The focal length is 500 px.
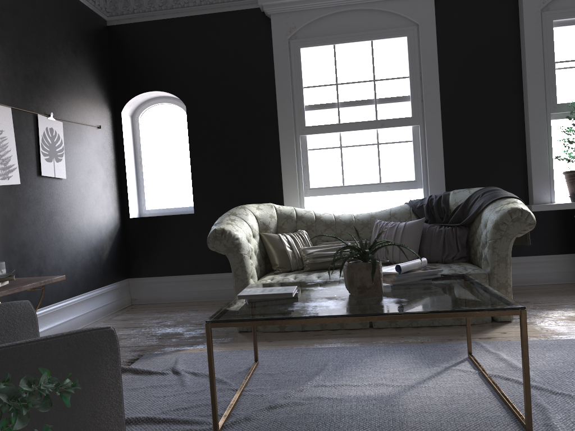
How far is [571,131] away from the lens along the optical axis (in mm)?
5512

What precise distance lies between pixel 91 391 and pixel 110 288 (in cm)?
478

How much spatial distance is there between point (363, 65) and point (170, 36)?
92.9 inches

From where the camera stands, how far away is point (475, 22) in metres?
5.62

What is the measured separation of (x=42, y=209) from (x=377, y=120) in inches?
143

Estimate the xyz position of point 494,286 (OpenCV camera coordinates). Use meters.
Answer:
(1.71, 0.50, 4.11)

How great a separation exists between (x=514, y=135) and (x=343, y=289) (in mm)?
3766

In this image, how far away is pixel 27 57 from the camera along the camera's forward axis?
4514mm

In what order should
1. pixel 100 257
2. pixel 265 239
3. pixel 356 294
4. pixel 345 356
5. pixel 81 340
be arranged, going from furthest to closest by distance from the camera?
pixel 100 257 > pixel 265 239 > pixel 345 356 > pixel 356 294 > pixel 81 340

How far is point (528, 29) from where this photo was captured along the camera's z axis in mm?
5429

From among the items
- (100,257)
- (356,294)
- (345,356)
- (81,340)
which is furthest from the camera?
(100,257)

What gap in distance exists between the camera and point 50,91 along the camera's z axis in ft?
15.9

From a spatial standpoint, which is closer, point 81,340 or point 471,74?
point 81,340

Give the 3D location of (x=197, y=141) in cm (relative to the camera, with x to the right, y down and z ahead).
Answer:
(-109, -102, 606)

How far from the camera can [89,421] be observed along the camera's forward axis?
123 centimetres

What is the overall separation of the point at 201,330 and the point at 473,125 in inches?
148

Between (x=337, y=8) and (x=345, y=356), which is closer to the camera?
(x=345, y=356)

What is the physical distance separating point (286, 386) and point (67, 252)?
9.88ft

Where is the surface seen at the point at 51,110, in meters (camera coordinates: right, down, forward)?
(-2.29, -1.12, 4.85)

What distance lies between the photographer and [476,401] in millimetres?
2568

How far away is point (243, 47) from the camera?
595 cm

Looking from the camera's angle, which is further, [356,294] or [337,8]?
[337,8]

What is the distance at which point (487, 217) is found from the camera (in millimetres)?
4354
